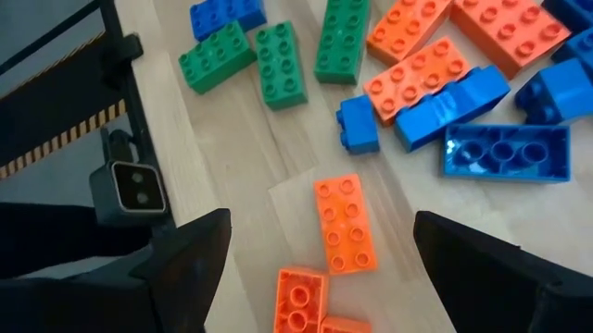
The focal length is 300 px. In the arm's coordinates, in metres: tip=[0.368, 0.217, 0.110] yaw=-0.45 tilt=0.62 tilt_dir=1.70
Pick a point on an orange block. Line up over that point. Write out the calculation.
Orange block: at (345, 222)
Spot straight below the gripper: (367, 217)
Gap right in the image ≈ -0.015 m
Gap up in the image ≈ -0.004 m
Image right, in the arm's axes = (cos(yaw), sin(yaw)) = (cos(-0.45), sin(-0.45)) = (0.900, -0.435)
Image up, in the arm's axes = (-sin(yaw), cos(yaw)) = (0.435, 0.900)
Move = gap right × image right + gap up × image up = -0.015 × (0.900, -0.435) + (-0.004) × (0.435, 0.900) = (-0.015, 0.003) m
New position = tip + move = (0.368, 0.217) + (-0.015, 0.003) = (0.353, 0.220) m
Length of the move = √((-0.015)² + 0.003²) = 0.015 m
Lined up before moving (within 0.02 m)? 0.015 < 0.02, so yes
